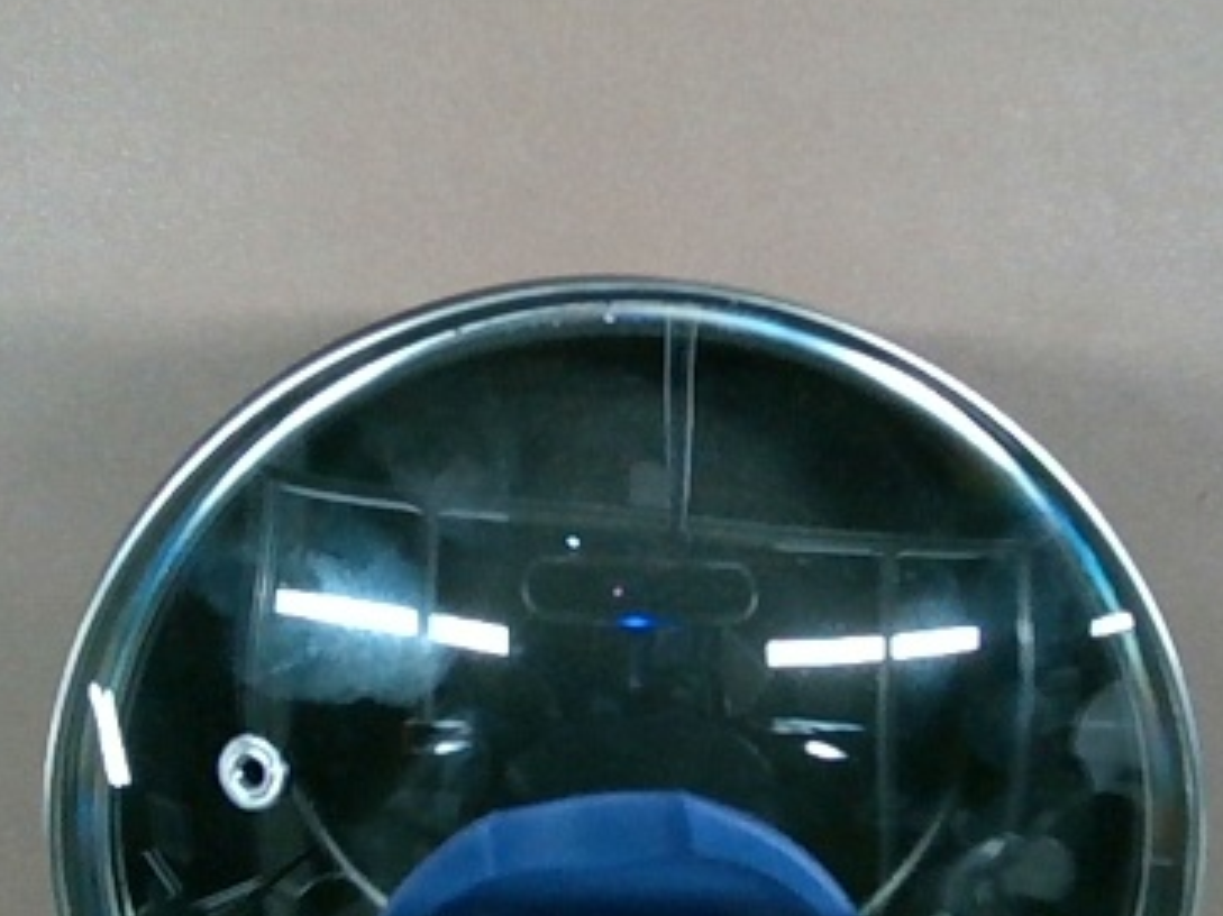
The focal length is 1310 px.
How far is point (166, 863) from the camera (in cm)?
19.8
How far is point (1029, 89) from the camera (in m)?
0.258
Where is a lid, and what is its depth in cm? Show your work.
Location: (554, 543)
Edge pixels: (48, 789), (1194, 781)
Size in pixels = sqrt((1194 - 48)^2 + (789 - 781)^2) = 1146 px
Real size: about 16.9 cm
Depth = focal length * real size / size in pixels = 1310 * 16.9 / 1146 = 19.3 cm
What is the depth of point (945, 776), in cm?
19.4
